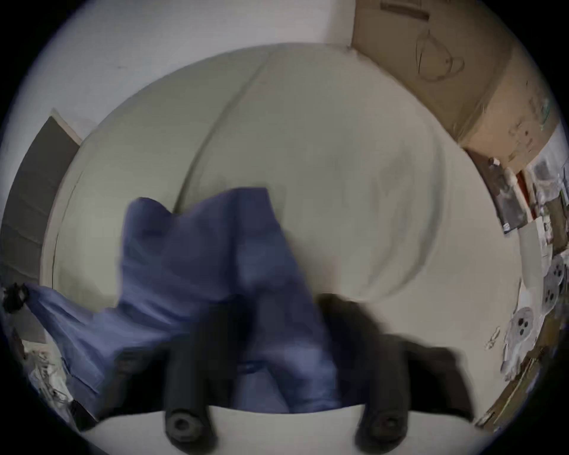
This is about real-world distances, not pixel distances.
Prompt: Please give distance of pixel (320, 229) from pixel (353, 224). Round it.
Response: 1 inch.

Prompt: Let me know the depth of pixel (197, 212). Round it.
Response: 5 inches.

Prompt: please estimate depth for pixel (303, 254)
Round it.
Response: 5 inches.

Prompt: Does pixel (334, 84) lie beyond 4.3 inches of the camera? Return a boolean.
Response: True

Prompt: If you measured straight from pixel (303, 254) to pixel (201, 91) with a ruler, what would you get? Round it.
Response: 14 inches.

Prompt: What's the z-distance of pixel (353, 224) from the camera? Round it.
Response: 5 inches.

Prompt: Give me the range from the camera to pixel (219, 185). Round it.
Response: 6 inches.

